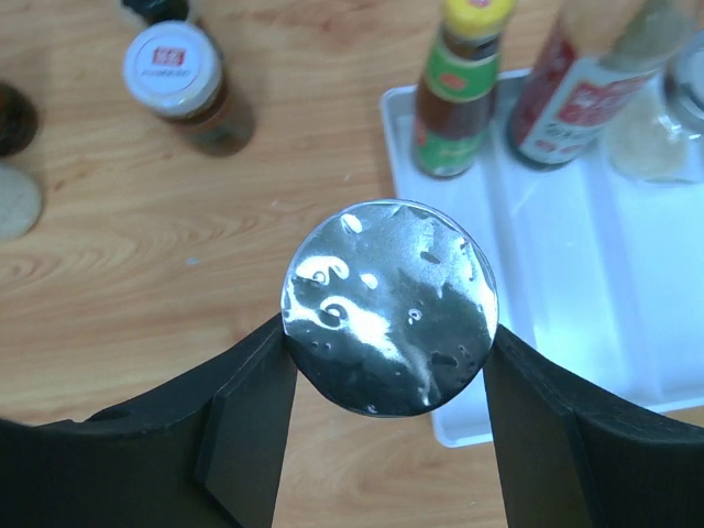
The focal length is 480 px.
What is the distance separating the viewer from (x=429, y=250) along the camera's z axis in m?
0.119

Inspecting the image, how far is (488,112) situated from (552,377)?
0.234 m

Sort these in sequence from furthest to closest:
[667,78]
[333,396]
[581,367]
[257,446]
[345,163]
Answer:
1. [345,163]
2. [581,367]
3. [667,78]
4. [333,396]
5. [257,446]

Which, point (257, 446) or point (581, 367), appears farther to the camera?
point (581, 367)

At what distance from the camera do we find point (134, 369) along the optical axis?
1.295ft

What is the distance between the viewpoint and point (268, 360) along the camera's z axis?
11.0cm

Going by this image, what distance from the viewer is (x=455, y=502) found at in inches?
13.94

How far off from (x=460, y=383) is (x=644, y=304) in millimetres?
316

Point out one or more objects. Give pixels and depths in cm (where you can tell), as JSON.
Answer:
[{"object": "silver-lidded clear jar", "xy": [391, 307]}, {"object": "white-capped shaker", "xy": [173, 68], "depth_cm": 32.3}]

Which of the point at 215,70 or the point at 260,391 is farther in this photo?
the point at 215,70

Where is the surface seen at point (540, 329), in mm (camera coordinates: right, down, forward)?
(149, 52, 363)

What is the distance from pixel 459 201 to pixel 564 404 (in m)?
0.320

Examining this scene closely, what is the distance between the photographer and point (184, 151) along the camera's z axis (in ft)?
1.373

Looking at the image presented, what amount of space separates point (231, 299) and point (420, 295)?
0.301 meters

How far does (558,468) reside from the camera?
0.241 feet

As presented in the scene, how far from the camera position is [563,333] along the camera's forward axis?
360 millimetres

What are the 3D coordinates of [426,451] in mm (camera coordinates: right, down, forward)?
(58, 145, 362)

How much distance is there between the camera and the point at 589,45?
0.751ft
